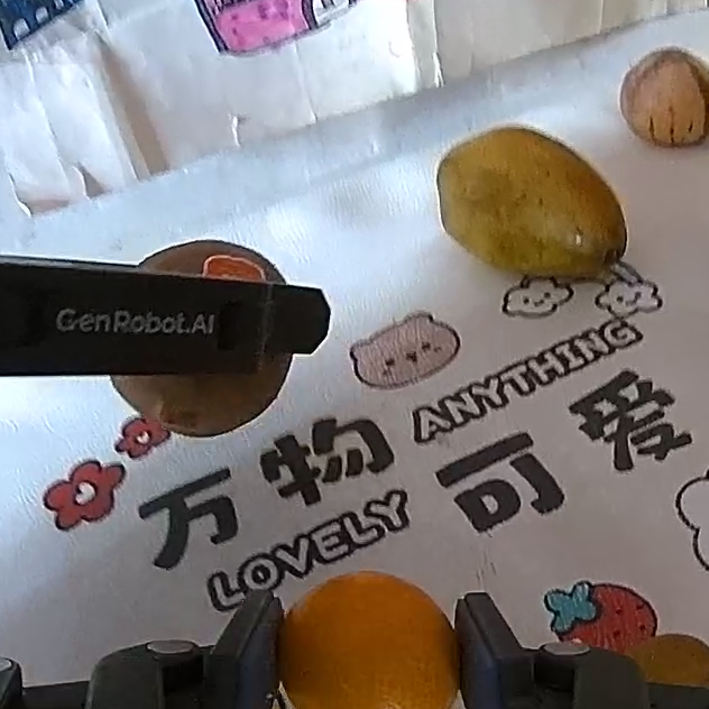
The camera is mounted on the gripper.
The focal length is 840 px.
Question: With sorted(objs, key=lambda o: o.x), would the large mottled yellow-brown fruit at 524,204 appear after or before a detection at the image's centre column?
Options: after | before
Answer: after

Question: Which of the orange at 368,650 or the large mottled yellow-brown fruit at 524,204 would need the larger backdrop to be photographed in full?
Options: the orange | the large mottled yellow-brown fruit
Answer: the large mottled yellow-brown fruit

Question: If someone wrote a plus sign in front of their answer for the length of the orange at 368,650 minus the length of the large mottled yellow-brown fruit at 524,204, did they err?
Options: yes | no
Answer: yes

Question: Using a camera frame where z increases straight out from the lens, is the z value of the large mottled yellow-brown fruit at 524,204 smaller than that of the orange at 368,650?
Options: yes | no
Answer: no

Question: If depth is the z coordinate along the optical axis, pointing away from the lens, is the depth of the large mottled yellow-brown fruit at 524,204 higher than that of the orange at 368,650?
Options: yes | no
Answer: yes

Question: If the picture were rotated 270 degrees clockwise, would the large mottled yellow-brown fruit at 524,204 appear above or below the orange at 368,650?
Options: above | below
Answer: above

